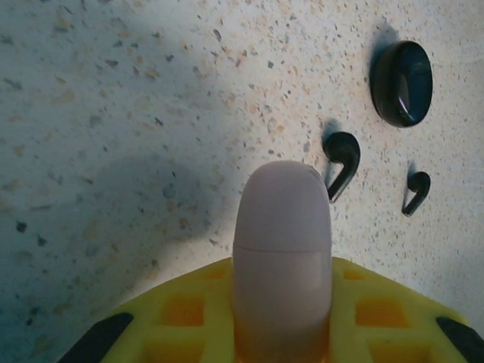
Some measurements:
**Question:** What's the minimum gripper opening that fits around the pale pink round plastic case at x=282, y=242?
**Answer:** 2.0 cm.

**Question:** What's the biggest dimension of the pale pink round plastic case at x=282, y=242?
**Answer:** 3.6 cm.

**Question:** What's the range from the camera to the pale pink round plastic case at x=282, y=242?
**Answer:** 6.3 cm.

